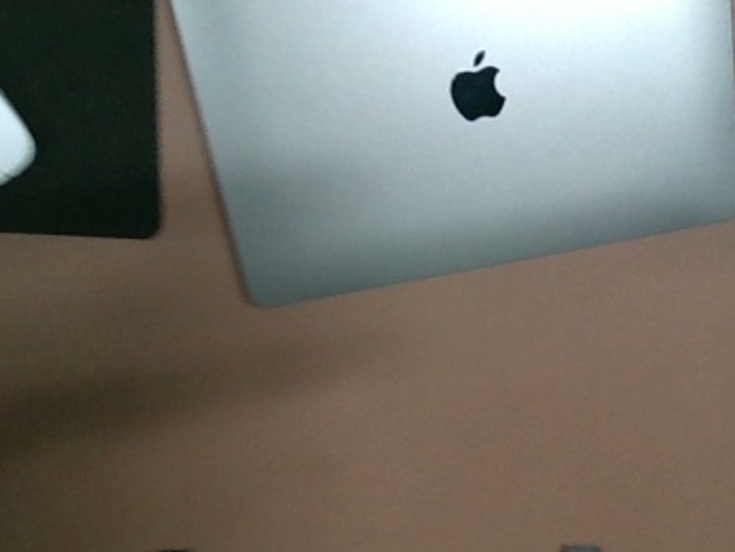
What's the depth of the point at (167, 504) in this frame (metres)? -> Approximately 0.515 m
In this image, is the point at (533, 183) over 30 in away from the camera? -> No
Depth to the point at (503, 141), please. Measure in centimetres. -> Approximately 44.4 cm
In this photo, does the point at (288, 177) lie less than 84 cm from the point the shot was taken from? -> Yes
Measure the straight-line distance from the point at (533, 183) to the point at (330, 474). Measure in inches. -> Approximately 9.0 in
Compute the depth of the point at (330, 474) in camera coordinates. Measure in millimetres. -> Approximately 511 mm
